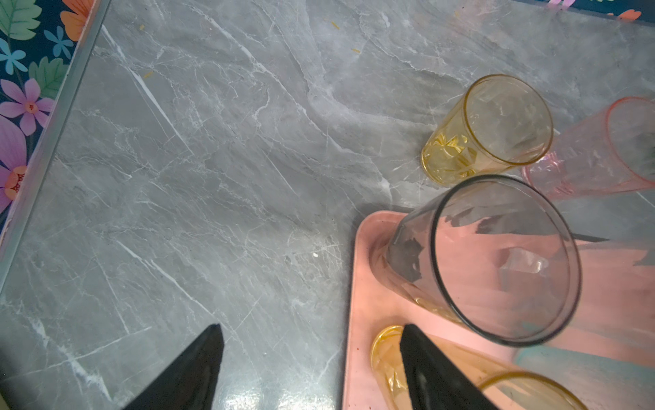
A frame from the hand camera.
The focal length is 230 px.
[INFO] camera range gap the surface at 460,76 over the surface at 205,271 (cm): 8.0
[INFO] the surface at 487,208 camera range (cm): 14.8
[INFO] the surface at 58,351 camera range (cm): 21.5
